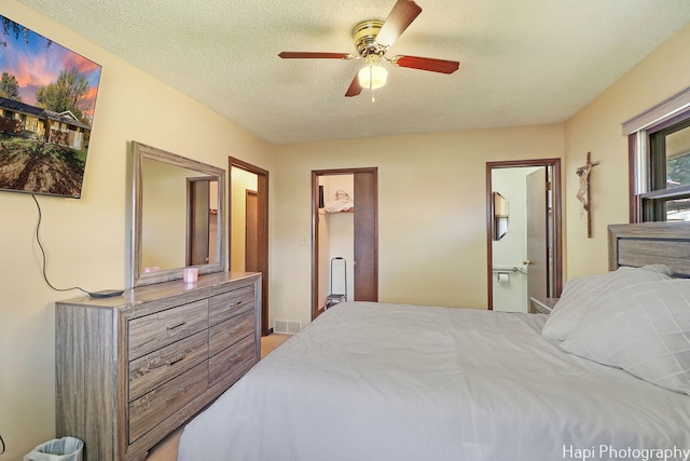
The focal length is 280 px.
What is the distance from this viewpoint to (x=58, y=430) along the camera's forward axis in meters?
1.55

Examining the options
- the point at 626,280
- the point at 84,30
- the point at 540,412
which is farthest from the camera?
the point at 84,30

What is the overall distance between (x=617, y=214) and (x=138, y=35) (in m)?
3.57

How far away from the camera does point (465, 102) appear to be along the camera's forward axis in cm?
256

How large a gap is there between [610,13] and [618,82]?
96cm

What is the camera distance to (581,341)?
127cm

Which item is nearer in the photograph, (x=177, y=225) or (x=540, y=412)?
(x=540, y=412)

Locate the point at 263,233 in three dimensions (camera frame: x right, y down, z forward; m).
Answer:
(-1.07, 0.04, 3.71)

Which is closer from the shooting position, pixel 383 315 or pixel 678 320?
pixel 678 320

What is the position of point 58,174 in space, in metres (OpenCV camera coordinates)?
(-1.57, -0.31, 1.55)

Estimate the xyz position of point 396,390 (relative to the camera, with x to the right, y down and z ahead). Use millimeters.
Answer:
(189, 590, 1042)

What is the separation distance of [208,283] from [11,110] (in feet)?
4.56

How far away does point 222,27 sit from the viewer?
161cm

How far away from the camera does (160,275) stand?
2.14 metres

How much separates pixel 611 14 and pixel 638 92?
31.3 inches

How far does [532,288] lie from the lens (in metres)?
3.58

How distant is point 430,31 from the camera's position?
5.44 feet

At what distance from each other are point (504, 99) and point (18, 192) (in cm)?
340

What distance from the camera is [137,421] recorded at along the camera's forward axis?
156cm

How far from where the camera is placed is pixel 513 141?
3168mm

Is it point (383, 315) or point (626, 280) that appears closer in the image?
point (626, 280)

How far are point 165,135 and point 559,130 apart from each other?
12.7ft

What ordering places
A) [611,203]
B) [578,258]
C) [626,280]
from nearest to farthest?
[626,280] → [611,203] → [578,258]
